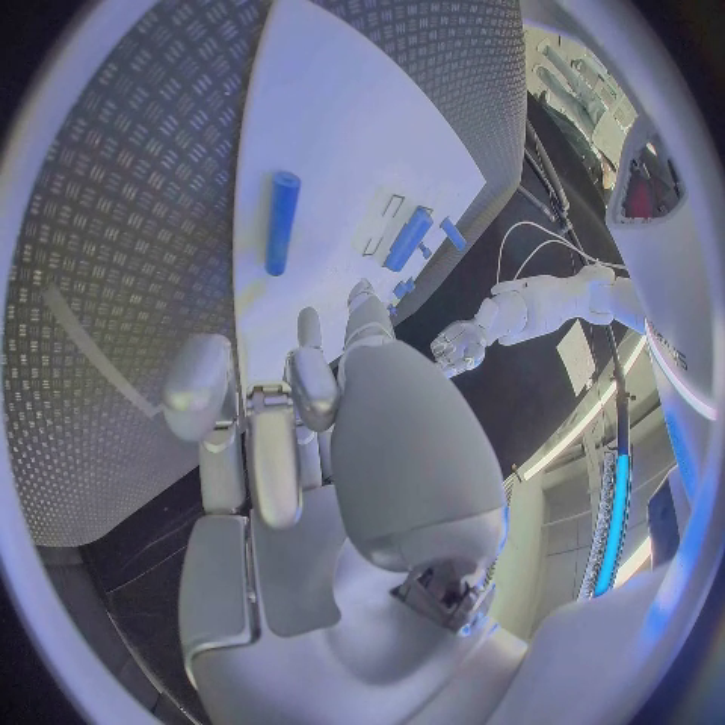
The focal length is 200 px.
(1) Q: distance between the rod at (x=284, y=222) and the board at (x=339, y=136)?
Solution: about 2 inches
(2) how far away is pixel (x=242, y=246) from the camera in this shot
Solution: about 4 inches
(3) depth of the rod at (x=284, y=222)
Solution: about 4 inches
(4) Farther one, pixel (x=292, y=337) or the board at (x=339, y=136)?
Solution: pixel (x=292, y=337)
(5) Given 140 inches, is pixel (x=514, y=518) nearer the camera than that? Yes or no?
Solution: yes
